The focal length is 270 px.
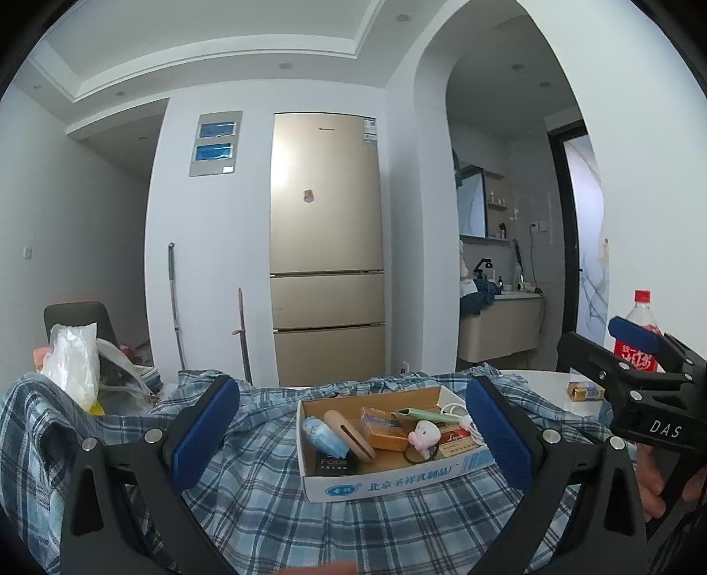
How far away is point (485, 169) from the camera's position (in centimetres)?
192.3

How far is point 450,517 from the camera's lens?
0.188 meters

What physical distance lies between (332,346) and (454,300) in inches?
29.23

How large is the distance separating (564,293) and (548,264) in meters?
0.276

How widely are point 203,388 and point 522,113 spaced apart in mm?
2630

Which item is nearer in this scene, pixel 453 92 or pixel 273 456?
pixel 273 456

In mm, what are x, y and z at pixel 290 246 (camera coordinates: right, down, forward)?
(-282, -231, 1167)

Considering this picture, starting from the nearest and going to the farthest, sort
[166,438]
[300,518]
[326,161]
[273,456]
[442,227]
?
1. [166,438]
2. [300,518]
3. [273,456]
4. [326,161]
5. [442,227]

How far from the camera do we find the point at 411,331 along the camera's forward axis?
1599 millimetres

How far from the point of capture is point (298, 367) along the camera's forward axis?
1220mm

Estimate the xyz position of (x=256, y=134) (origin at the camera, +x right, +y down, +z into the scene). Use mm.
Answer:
(-658, -1115, 1519)

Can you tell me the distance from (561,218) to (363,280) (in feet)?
5.510

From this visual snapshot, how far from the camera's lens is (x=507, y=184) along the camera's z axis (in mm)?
2004

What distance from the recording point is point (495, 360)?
78.01 inches

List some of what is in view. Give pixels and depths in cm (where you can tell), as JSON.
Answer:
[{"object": "low cardboard box", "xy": [379, 482], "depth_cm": 22.5}, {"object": "blue plaid shirt", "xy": [353, 531], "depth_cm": 18.2}, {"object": "pink plush toy", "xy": [423, 435], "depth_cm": 28.7}, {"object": "white plastic bag", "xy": [74, 367]}, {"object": "red iced-tea bottle", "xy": [636, 359]}, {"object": "gold fridge", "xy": [327, 247], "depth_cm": 120.6}]

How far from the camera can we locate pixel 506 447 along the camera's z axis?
0.072m

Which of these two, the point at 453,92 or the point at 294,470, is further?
the point at 453,92

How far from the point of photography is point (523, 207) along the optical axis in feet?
6.386
